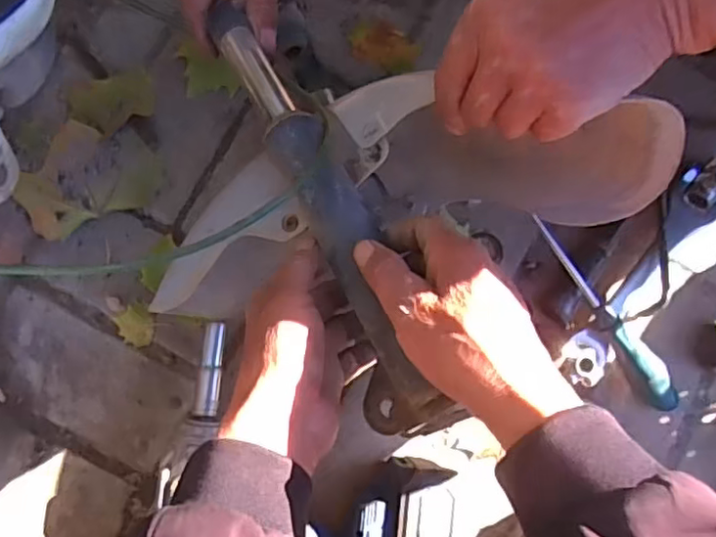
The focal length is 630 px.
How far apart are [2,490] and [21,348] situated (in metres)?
0.120

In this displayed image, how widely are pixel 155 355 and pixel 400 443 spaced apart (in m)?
0.230

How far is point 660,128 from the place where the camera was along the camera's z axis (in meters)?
0.364

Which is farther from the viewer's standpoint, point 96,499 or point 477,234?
point 477,234

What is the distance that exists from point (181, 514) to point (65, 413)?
0.319m

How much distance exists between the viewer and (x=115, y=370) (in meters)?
0.540

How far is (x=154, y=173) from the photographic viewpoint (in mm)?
557

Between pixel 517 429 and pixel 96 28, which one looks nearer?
pixel 517 429

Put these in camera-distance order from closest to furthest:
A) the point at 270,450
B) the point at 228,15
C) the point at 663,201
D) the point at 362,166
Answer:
1. the point at 270,450
2. the point at 362,166
3. the point at 228,15
4. the point at 663,201

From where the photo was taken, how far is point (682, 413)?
0.601 meters

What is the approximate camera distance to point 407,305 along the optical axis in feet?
1.033

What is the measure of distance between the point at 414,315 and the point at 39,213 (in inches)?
14.95

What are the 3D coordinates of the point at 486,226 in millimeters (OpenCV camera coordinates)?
(119, -39, 598)

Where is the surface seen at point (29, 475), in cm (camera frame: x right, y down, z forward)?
(-28.1, 17.8, 52.0)

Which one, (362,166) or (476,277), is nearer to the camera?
(476,277)

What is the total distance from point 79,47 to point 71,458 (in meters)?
0.369

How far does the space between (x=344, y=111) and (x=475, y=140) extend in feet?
0.344

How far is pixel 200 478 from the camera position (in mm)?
293

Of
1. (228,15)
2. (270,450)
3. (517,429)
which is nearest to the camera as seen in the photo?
(517,429)

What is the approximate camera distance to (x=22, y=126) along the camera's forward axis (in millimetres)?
557

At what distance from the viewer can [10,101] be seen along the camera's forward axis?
39.3 centimetres

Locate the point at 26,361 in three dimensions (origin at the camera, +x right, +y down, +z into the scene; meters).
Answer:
(-0.288, 0.081, 0.529)

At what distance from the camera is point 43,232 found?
531 mm
